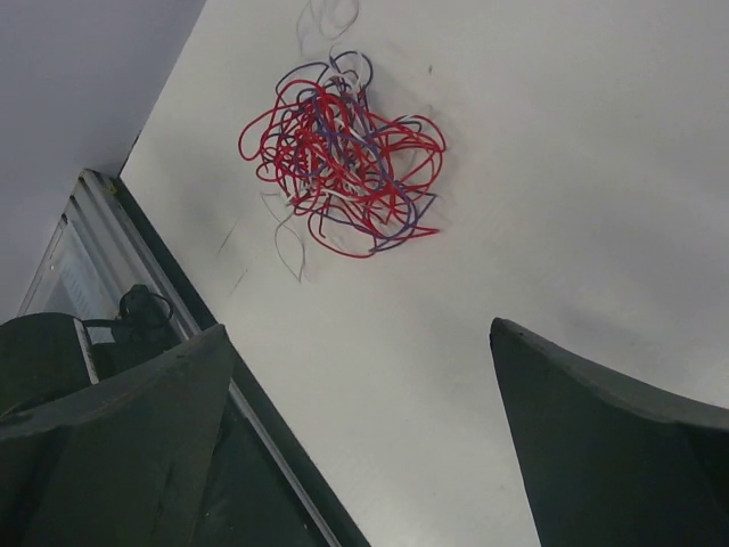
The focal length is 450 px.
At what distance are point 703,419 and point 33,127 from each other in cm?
64.2

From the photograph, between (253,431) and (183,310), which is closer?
(253,431)

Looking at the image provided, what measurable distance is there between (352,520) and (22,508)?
28.6cm

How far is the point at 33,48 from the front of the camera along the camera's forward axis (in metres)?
0.456

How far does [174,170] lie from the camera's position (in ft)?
1.513

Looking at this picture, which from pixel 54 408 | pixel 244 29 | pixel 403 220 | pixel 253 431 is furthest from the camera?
pixel 244 29

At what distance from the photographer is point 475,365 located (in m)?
0.271

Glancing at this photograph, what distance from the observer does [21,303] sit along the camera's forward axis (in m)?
0.625

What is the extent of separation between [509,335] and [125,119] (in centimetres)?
59.2

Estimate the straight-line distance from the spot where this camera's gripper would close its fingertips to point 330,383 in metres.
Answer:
0.190

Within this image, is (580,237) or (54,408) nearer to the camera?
(54,408)

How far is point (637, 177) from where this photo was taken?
0.233 m

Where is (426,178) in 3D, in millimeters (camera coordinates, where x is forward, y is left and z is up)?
(299, -41, 68)

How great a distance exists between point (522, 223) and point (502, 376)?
0.146 metres

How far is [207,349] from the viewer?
127 mm

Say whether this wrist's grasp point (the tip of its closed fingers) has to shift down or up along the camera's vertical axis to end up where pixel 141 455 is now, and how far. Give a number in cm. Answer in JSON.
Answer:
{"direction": "down", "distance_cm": 1.8}

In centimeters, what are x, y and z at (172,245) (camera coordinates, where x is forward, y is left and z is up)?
(45.2, 19.7, 3.5)

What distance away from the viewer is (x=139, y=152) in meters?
0.504

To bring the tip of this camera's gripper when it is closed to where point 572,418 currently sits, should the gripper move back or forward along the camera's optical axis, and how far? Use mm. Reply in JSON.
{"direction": "back", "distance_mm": 55}

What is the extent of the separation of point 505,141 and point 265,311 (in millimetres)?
225

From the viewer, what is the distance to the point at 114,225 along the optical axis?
20.31 inches

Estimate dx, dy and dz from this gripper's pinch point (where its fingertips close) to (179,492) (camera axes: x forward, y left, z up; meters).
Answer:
(-0.042, 0.044, -0.035)

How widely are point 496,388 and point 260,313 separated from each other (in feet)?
0.667

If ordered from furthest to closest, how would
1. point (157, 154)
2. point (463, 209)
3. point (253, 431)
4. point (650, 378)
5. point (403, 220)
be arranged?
point (157, 154) > point (253, 431) > point (403, 220) > point (463, 209) > point (650, 378)

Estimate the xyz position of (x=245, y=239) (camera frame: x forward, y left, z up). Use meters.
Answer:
(0.393, 0.106, 0.035)

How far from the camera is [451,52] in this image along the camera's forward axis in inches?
11.73

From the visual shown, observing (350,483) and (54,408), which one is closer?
(54,408)
